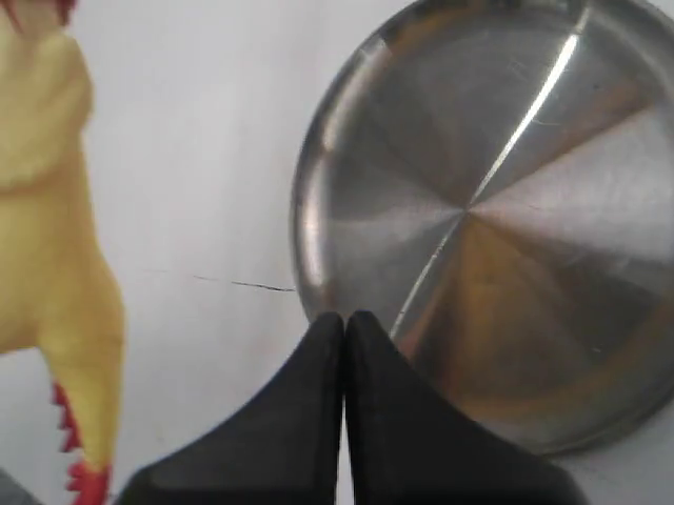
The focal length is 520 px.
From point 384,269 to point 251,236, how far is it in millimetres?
142

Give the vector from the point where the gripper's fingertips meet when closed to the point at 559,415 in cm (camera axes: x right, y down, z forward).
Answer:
(10.8, 5.6, 13.7)

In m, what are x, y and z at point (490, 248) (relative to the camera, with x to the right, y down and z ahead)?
(0.088, 0.009, 0.299)

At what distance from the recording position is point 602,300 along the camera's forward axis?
0.258 m

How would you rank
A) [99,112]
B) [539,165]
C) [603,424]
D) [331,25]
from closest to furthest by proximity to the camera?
[603,424], [539,165], [331,25], [99,112]

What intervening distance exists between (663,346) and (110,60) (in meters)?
0.643

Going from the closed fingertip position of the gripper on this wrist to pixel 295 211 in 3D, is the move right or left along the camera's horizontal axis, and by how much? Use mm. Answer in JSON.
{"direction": "left", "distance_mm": 32}

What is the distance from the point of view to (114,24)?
2.123ft

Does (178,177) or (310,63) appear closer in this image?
(310,63)

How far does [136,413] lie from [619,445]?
43.2 cm

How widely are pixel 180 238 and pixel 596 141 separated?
0.370m

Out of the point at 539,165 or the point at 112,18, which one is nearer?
the point at 539,165

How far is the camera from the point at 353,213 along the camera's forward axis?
0.364 metres

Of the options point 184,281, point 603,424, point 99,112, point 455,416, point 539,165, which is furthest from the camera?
point 99,112

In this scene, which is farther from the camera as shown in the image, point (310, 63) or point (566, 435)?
point (310, 63)

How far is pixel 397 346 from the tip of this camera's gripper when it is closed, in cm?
21.5

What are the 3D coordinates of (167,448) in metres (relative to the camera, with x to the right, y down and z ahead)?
(-0.152, 0.196, 0.474)

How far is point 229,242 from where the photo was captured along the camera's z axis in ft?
1.490

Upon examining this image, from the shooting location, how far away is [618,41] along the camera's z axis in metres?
0.264

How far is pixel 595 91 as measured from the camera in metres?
0.273

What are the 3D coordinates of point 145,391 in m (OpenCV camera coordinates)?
(-0.185, 0.155, 0.509)

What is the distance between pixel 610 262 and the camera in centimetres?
25.9

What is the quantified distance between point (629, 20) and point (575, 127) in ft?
0.182

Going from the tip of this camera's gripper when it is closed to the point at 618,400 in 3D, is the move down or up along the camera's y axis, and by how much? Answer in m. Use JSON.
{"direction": "down", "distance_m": 0.043}

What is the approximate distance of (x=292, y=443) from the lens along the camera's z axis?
6.4 cm

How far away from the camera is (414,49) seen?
0.345 meters

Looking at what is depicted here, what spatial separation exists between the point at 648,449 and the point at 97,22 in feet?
2.394
